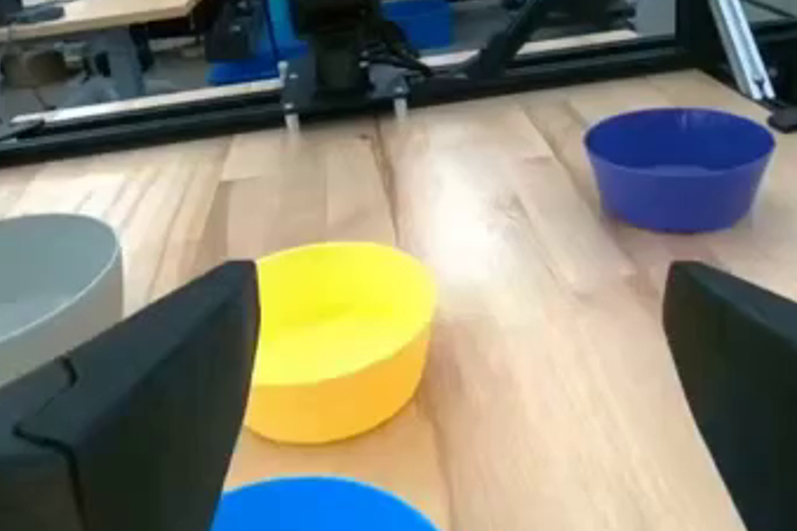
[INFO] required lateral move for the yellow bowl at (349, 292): left
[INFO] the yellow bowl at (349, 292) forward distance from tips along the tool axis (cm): 27.0
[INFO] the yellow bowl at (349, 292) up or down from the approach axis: down
